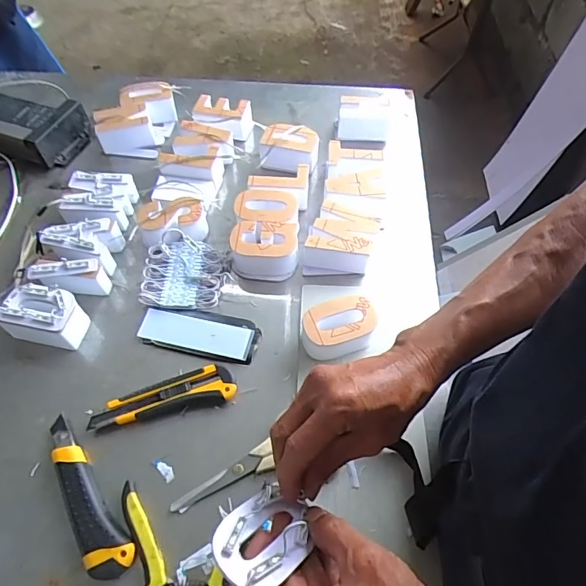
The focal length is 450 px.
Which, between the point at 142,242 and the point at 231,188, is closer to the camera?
the point at 142,242

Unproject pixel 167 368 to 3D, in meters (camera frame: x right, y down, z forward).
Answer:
(-0.146, 0.088, 0.523)

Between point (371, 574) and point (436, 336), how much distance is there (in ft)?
0.560

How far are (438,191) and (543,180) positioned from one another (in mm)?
375

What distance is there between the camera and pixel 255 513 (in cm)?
30.3

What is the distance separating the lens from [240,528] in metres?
0.291

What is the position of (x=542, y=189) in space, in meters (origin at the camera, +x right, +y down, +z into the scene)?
(0.825, -0.342, 1.481)

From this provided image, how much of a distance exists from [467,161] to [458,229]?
1.087ft

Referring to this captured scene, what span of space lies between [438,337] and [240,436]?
9.63 inches

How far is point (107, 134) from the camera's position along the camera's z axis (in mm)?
681

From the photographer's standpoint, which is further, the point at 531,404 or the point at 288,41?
the point at 288,41

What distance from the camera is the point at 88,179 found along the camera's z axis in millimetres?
623

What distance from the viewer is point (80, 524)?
421 mm

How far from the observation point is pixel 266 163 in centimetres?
67.7

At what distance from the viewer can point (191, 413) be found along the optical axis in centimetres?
49.7

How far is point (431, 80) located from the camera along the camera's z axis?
2.374 m

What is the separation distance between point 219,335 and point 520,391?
33.5cm

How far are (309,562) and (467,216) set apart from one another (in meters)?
1.483

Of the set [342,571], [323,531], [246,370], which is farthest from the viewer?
[246,370]

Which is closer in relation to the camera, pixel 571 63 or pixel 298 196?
pixel 298 196

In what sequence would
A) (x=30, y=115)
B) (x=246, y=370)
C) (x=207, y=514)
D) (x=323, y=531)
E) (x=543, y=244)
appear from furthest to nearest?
(x=30, y=115), (x=246, y=370), (x=207, y=514), (x=543, y=244), (x=323, y=531)

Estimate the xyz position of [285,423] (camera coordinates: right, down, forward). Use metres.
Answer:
(-0.005, 0.093, 0.318)

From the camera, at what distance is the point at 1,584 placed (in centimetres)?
40.9
